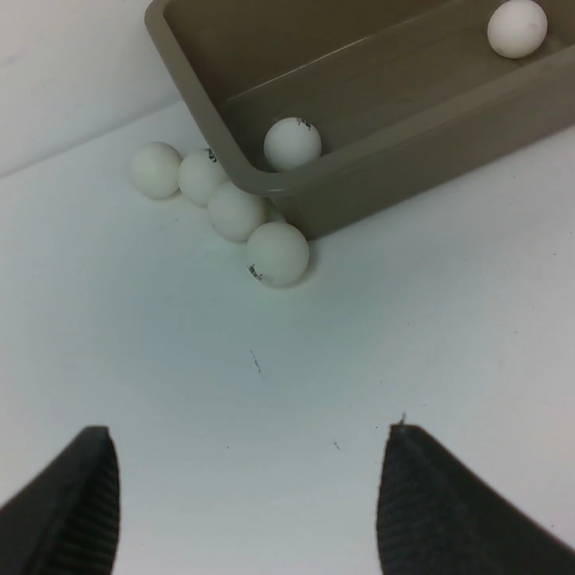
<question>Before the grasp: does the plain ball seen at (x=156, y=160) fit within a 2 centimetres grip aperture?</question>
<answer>No.</answer>
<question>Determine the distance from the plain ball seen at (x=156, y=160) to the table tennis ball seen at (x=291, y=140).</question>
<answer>10.1 centimetres.</answer>
